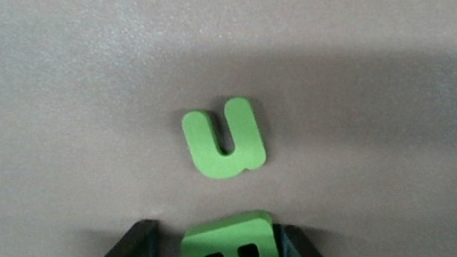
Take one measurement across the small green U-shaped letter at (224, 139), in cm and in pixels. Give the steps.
True span: about 2.3 cm
Edges: (189, 151), (258, 129)
Span in pixels = sqrt((258 - 189)^2 + (151 - 129)^2) = 72 px
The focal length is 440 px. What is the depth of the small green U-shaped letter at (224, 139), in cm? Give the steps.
Distance from the camera = focal length * true span / span in pixels = 440 * 2.3 / 72 = 14.1 cm
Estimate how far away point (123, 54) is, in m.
0.151
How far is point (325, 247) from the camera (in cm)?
15.1
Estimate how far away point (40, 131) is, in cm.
15.4
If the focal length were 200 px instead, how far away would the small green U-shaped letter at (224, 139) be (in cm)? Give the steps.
Distance from the camera = focal length * true span / span in pixels = 200 * 2.3 / 72 = 6.4 cm
